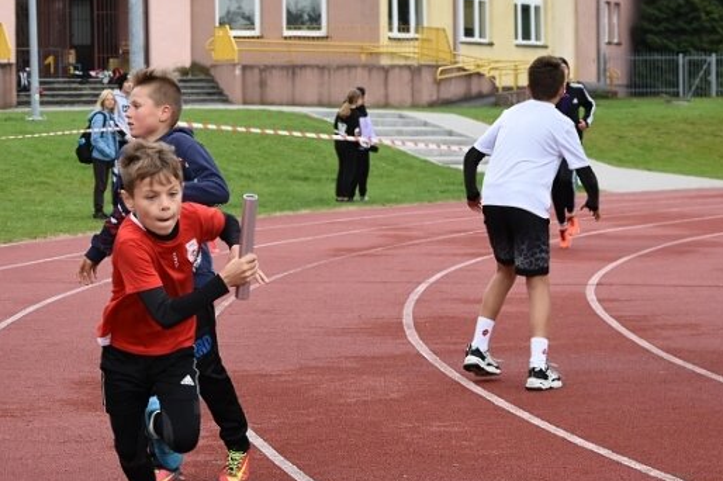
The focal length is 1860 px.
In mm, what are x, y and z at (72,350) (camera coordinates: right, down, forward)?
(-1943, 742, 12446)

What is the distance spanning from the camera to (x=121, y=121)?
24.0 metres

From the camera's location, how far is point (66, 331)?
1351 cm

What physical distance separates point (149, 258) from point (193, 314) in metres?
0.30

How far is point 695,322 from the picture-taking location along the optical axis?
14.0 m

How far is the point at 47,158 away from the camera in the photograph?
3100 centimetres

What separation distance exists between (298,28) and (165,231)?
4121 cm

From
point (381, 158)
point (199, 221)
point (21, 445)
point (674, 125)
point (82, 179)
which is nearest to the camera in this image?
point (199, 221)

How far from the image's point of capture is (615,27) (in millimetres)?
63366

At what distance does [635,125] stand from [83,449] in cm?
3737

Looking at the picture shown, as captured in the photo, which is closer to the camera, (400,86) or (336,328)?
(336,328)

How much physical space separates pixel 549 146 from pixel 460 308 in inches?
172

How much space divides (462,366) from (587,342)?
1.63m

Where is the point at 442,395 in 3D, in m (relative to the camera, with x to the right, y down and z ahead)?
(0.46, 0.88, 10.53)

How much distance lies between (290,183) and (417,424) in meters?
22.4

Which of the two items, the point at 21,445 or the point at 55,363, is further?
the point at 55,363

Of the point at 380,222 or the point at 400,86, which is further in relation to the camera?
the point at 400,86

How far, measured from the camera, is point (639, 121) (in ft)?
151

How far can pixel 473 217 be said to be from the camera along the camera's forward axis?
25887mm

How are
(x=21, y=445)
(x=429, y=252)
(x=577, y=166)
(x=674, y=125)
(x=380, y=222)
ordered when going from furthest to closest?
(x=674, y=125)
(x=380, y=222)
(x=429, y=252)
(x=577, y=166)
(x=21, y=445)

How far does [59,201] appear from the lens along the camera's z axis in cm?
2746

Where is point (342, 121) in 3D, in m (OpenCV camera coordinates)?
(-0.30, -1.85, 28.82)

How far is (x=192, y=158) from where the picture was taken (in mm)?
7818
